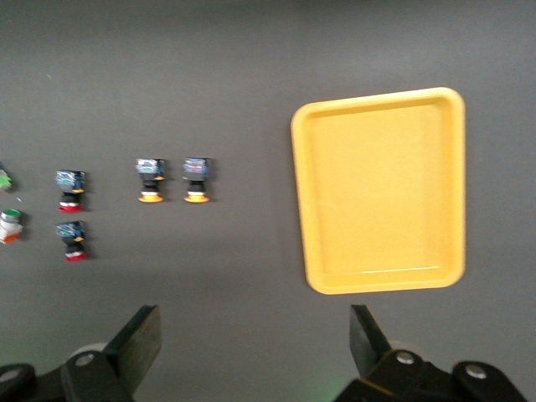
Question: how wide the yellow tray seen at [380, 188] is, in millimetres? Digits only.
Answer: 268

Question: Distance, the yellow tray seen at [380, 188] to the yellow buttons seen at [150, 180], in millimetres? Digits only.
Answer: 405

